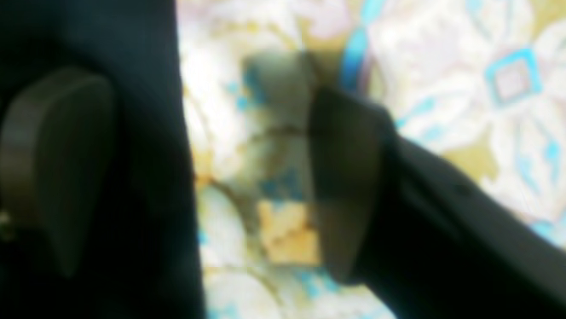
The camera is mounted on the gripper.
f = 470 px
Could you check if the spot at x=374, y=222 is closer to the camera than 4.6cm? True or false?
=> False
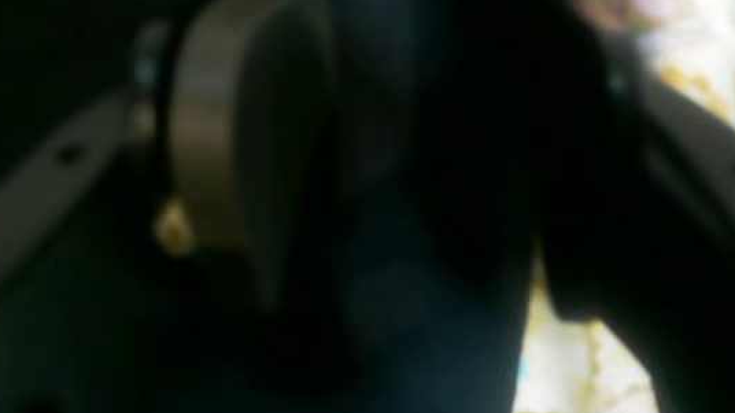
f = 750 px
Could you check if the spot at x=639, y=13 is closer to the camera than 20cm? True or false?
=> True
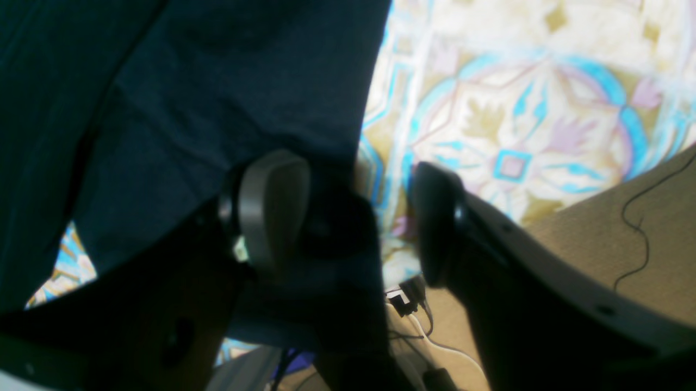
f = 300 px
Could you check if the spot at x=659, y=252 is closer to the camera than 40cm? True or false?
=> False
